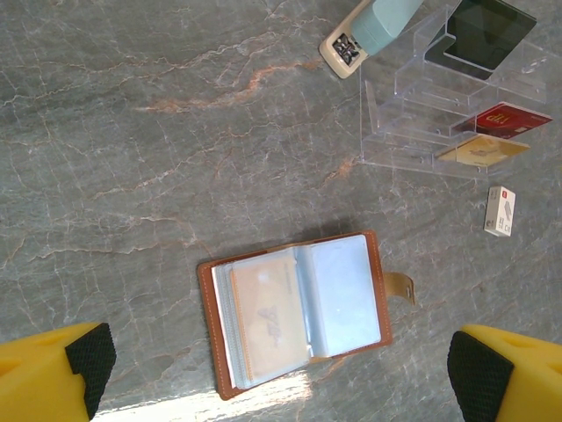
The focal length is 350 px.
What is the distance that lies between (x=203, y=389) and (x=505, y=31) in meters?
0.368

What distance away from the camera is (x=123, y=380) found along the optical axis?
233 mm

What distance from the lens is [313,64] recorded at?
1.045 feet

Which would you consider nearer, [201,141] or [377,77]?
[201,141]

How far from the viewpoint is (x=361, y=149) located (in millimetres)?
337

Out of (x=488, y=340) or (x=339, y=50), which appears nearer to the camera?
(x=488, y=340)

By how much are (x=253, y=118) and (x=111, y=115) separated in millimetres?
108

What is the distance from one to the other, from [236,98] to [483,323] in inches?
14.91

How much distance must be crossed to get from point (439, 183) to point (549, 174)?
0.770 ft

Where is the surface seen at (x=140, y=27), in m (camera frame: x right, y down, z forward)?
(-0.100, -0.135, 0.251)

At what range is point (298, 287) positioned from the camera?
0.284m

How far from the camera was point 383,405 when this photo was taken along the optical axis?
33.2 cm

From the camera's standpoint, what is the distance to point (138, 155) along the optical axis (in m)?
0.246

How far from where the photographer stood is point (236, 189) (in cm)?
27.8

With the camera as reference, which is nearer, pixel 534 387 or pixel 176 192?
pixel 534 387

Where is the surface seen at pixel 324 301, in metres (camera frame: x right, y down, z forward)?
(0.040, 0.075, 0.292)

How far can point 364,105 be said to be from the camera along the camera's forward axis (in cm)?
34.3

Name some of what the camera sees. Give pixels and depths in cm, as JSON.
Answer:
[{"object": "wallet", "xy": [348, 294], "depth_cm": 29.6}]
